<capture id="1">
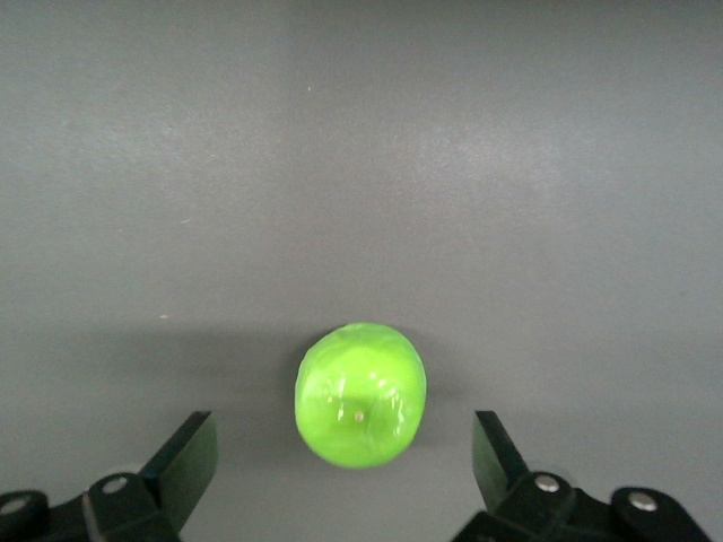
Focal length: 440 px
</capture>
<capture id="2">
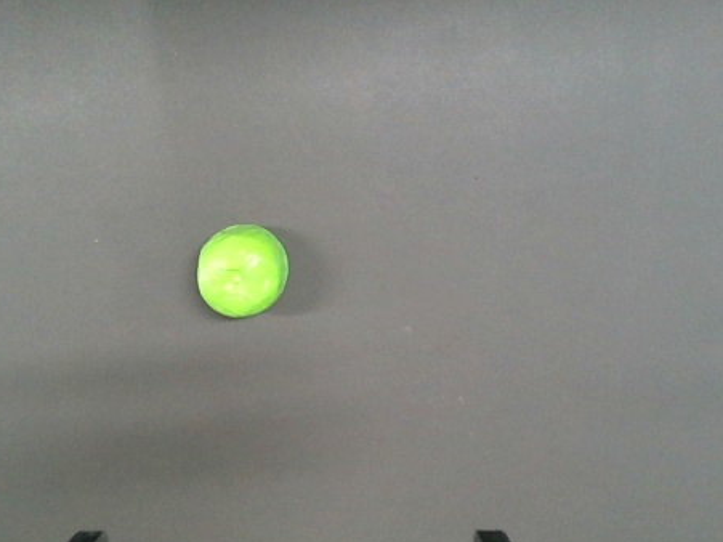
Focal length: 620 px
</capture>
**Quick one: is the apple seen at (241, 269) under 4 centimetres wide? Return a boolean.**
false

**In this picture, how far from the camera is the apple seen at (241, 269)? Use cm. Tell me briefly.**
The depth of the apple seen at (241, 269) is 48.9 centimetres.

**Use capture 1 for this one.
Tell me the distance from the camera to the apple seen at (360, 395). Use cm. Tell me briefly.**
The depth of the apple seen at (360, 395) is 21.1 centimetres.

